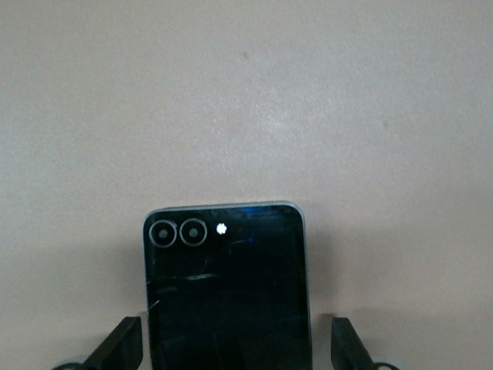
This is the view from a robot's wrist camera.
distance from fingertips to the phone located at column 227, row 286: 1.4 in
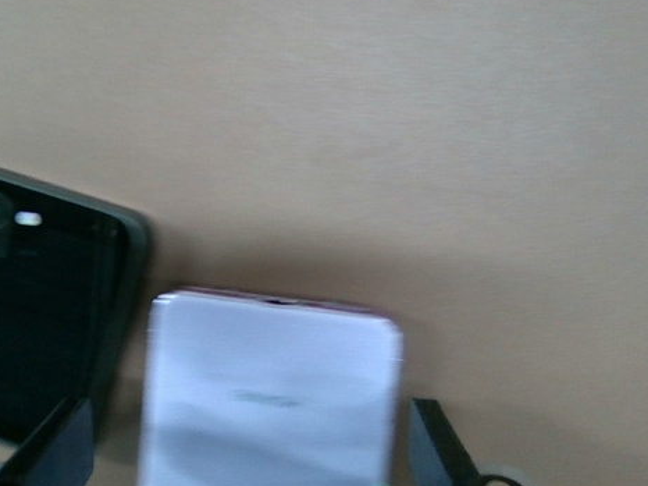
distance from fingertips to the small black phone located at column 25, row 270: 3.2 in
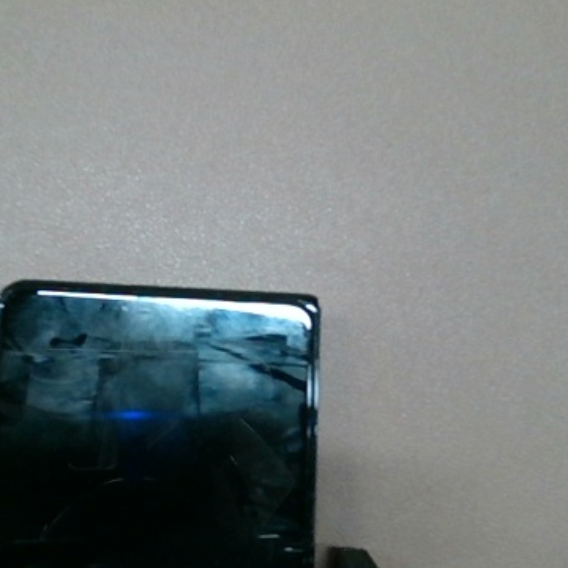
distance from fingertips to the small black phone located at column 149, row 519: 2.2 in
